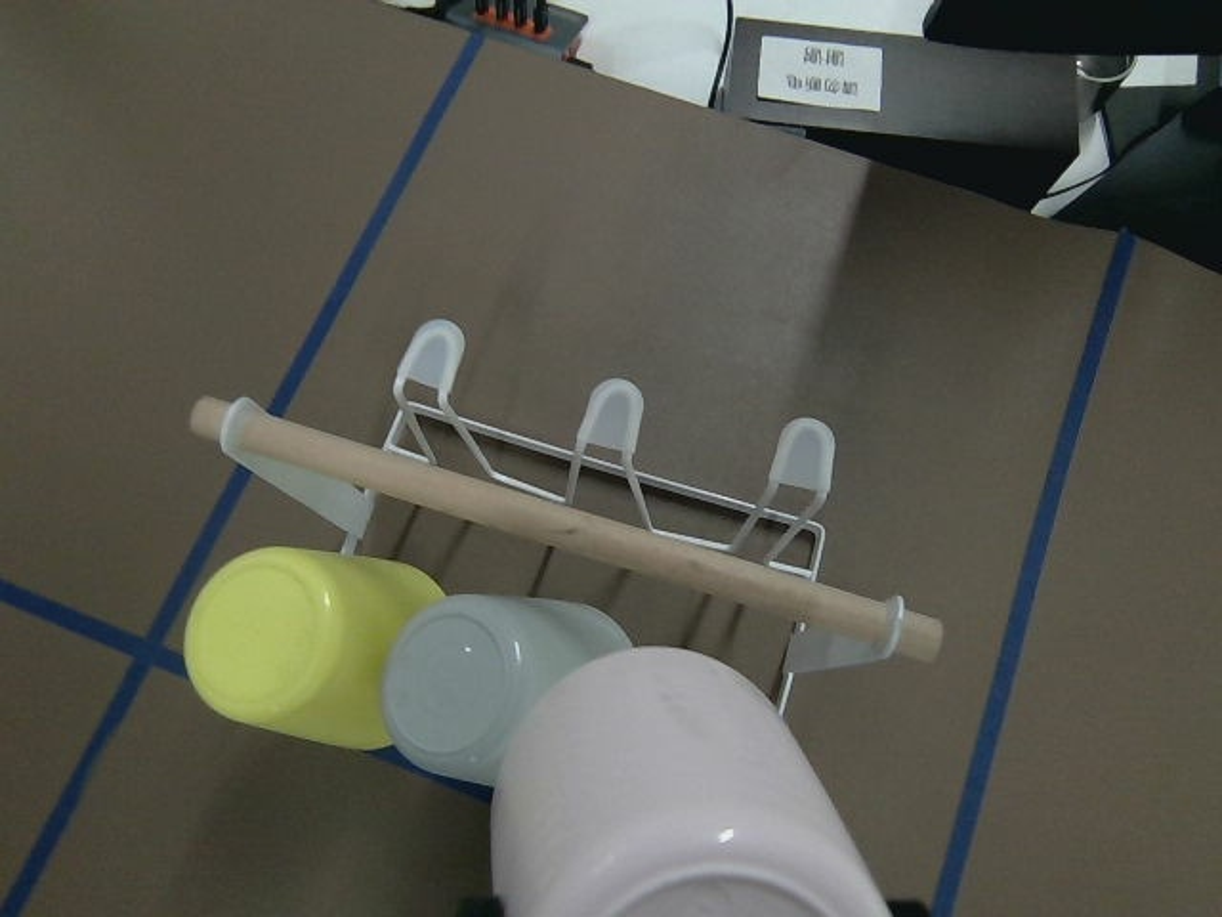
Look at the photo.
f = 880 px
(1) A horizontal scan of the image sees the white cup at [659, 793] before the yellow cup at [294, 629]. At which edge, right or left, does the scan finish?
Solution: left
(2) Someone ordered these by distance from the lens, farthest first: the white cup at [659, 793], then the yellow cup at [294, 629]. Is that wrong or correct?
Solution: wrong
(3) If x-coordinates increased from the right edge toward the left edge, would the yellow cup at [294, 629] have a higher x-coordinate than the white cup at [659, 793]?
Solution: yes
